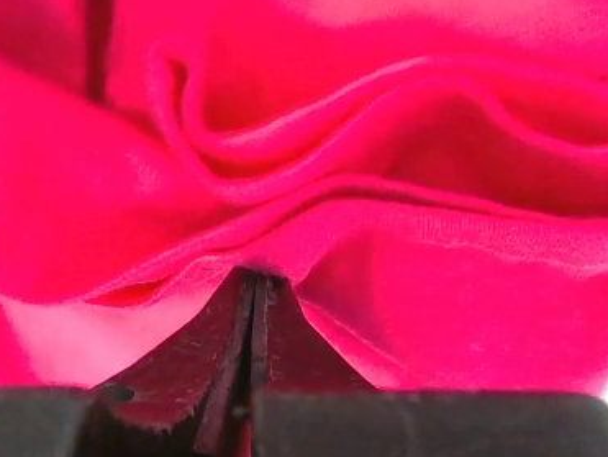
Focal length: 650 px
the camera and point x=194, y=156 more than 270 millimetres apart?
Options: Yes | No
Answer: No
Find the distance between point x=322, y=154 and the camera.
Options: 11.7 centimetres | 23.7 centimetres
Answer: 11.7 centimetres
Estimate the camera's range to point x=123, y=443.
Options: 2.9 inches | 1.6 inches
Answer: 1.6 inches
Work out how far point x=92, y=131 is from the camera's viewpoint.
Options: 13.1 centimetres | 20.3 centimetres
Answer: 13.1 centimetres
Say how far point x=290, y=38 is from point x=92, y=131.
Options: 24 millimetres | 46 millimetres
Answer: 46 millimetres
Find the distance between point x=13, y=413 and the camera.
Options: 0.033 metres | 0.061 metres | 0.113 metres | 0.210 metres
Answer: 0.033 metres
